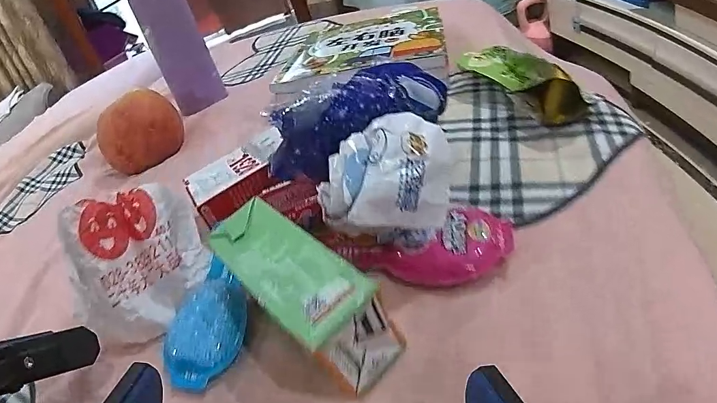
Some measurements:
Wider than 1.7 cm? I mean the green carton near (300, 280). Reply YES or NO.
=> YES.
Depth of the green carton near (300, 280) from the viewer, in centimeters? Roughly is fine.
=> 15 cm.
